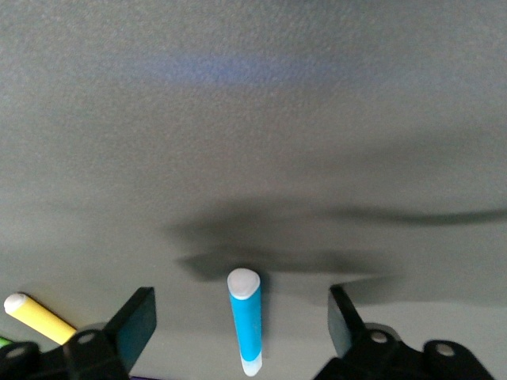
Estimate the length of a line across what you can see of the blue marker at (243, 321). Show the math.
Actual span: about 1.4 cm
Edges: (234, 323), (262, 319)
Apparent span = sqrt((262 - 234)^2 + (323 - 319)^2) = 28 px
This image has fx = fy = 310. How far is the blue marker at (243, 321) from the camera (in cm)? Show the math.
Depth = focal length * actual span / apparent span = 310 * 1.4 / 28 = 15.5 cm
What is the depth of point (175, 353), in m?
0.266
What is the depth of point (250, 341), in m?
0.167
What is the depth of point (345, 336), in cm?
11.8
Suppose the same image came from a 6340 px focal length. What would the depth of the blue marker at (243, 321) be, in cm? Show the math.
Depth = focal length * actual span / apparent span = 6340 * 1.4 / 28 = 317.0 cm
